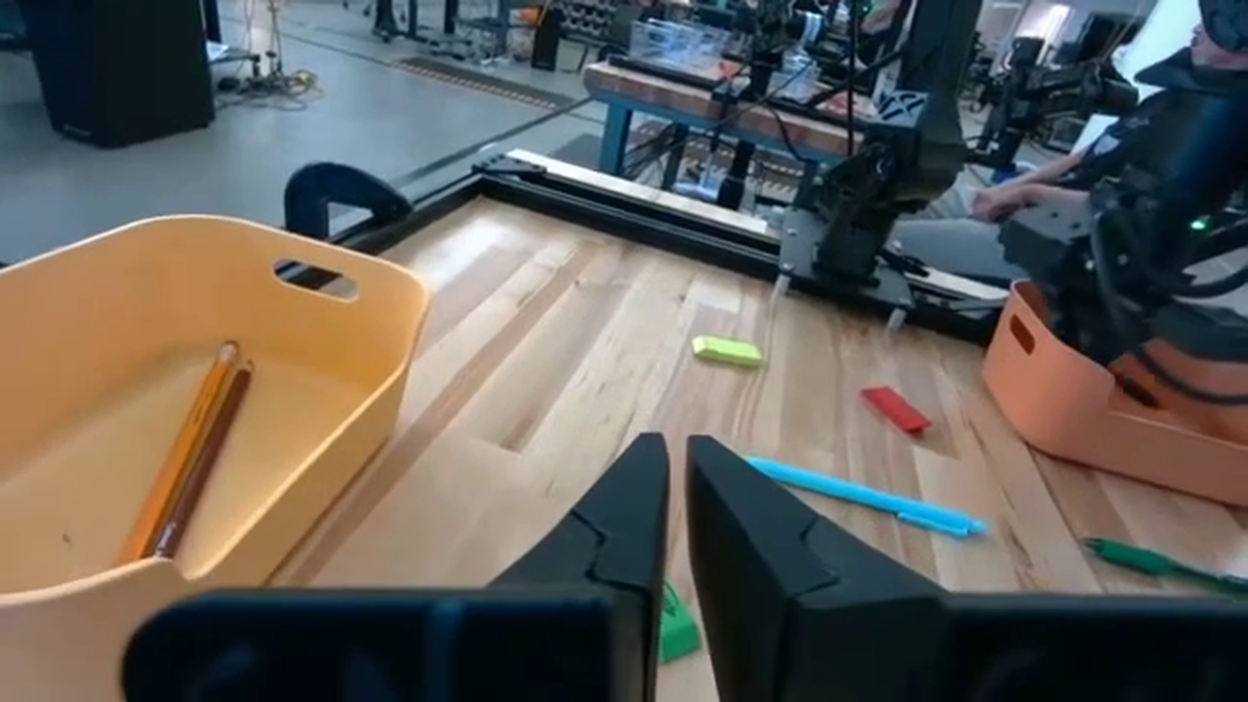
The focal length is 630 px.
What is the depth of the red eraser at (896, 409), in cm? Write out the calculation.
True size: about 4.4 cm
Endpoints: (872, 389), (921, 430)
Apparent size = sqrt((921 - 872)^2 + (430 - 389)^2) = 64 px
Distance from the camera = focal length * true size / apparent size = 630 * 4.4 / 64 = 43.3 cm
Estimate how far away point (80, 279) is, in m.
0.266
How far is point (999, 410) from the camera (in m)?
0.474
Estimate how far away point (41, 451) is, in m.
0.260
